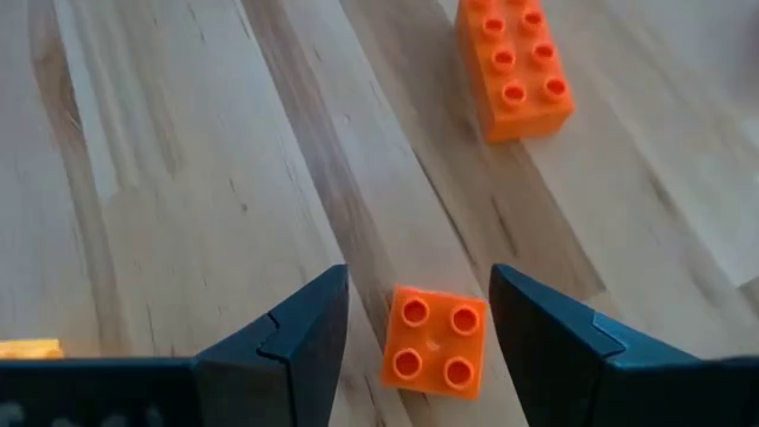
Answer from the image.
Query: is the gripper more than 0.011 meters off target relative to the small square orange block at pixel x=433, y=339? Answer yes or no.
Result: Yes.
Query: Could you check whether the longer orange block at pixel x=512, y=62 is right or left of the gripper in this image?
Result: Right.
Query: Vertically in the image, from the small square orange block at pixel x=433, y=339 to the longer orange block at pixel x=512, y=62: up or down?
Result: Up.
